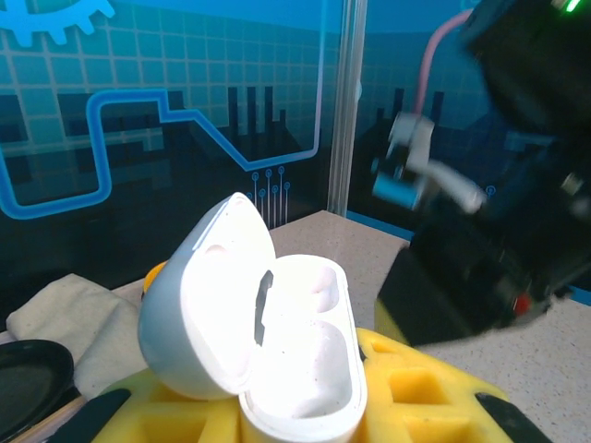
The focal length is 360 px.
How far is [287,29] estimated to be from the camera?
2.220 ft

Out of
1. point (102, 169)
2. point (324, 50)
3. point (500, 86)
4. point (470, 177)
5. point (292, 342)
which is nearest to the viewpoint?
point (292, 342)

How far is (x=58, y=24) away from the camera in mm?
423

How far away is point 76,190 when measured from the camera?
48.8 cm

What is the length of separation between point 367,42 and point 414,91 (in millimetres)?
153

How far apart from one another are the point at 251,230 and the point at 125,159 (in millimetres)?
506

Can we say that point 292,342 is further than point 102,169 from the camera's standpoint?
No

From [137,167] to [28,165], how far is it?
13.7 centimetres

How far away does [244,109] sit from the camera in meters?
0.657

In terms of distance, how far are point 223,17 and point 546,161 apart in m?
0.555

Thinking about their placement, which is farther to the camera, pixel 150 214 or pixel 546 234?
pixel 150 214

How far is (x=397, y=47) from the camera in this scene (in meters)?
0.738

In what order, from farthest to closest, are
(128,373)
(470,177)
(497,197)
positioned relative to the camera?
1. (470,177)
2. (128,373)
3. (497,197)

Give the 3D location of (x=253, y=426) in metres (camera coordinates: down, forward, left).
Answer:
(0.031, 0.054, 0.006)

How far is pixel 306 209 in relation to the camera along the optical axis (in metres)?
0.875

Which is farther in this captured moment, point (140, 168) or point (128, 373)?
point (140, 168)

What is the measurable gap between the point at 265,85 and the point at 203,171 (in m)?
0.204

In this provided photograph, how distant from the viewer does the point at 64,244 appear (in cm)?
49.5

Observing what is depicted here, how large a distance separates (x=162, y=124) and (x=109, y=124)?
0.078 metres

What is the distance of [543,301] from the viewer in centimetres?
16.5

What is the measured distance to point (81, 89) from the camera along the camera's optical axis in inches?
18.09

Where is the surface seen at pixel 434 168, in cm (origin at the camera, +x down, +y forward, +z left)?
(-3.2, 22.0, -8.5)

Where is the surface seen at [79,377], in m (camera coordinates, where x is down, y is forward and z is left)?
(0.155, 0.350, 0.212)
